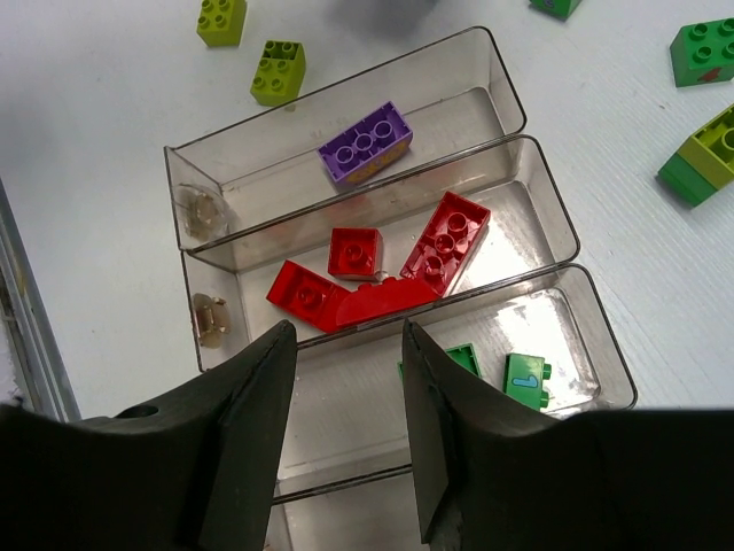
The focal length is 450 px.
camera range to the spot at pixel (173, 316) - 0.355 metres
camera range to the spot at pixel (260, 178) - 0.360 metres
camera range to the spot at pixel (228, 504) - 0.079 metres
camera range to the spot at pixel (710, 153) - 0.237 metres
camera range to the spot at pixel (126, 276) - 0.374 metres
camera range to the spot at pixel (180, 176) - 0.311 metres
